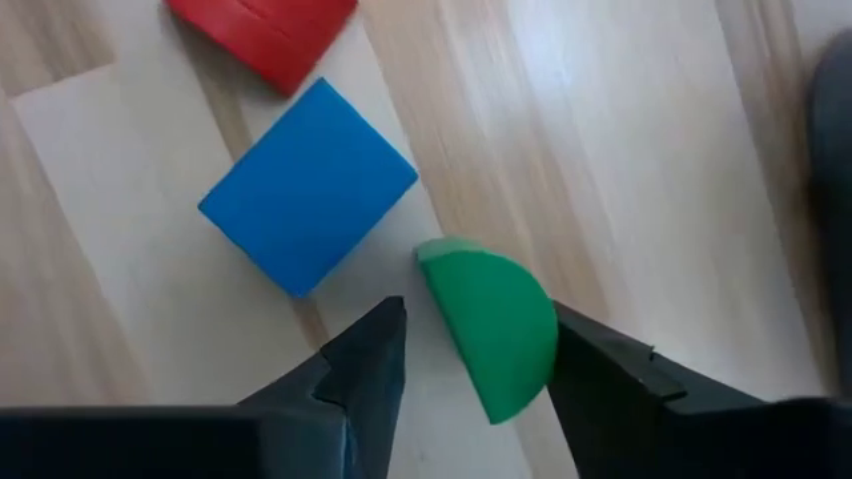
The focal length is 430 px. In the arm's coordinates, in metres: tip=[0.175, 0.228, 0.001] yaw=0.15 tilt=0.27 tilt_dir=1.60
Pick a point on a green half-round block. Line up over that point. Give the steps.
Green half-round block: pixel (493, 321)
Going straight down, the gripper lands at: (473, 316)
Offset right in the image ≈ 0.002 m
Offset up in the image ≈ 0.005 m
Image right, in the arm's axes = (cos(yaw), sin(yaw)) = (cos(0.15), sin(0.15)) = (0.989, 0.149)
Image up, in the arm's axes = (-sin(yaw), cos(yaw)) = (-0.149, 0.989)
Move = offset right · image right + offset up · image up = 0.002 · (0.989, 0.149) + 0.005 · (-0.149, 0.989) = (0.001, 0.005) m
Goal = tip + move = (0.175, 0.228) + (0.001, 0.005) = (0.176, 0.233) m
Distance to move = √(0.001² + 0.005²) = 0.005 m
Lined up already (within 0.02 m)? 0.005 < 0.02, so yes
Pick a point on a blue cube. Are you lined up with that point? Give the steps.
Blue cube: pixel (309, 185)
Going straight down, the gripper lands at: (473, 316)
Offset right in the image ≈ -0.036 m
Offset up in the image ≈ 0.032 m
Image right, in the arm's axes = (cos(yaw), sin(yaw)) = (cos(0.15), sin(0.15)) = (0.989, 0.149)
Image up, in the arm's axes = (-sin(yaw), cos(yaw)) = (-0.149, 0.989)
Move = offset right · image right + offset up · image up = -0.036 · (0.989, 0.149) + 0.032 · (-0.149, 0.989) = (-0.040, 0.026) m
Goal = tip + move = (0.175, 0.228) + (-0.040, 0.026) = (0.135, 0.254) m
Distance to move = √((-0.040)² + 0.026²) = 0.048 m
Lined up (within 0.02 m)? 0.048 ≥ 0.02, so no
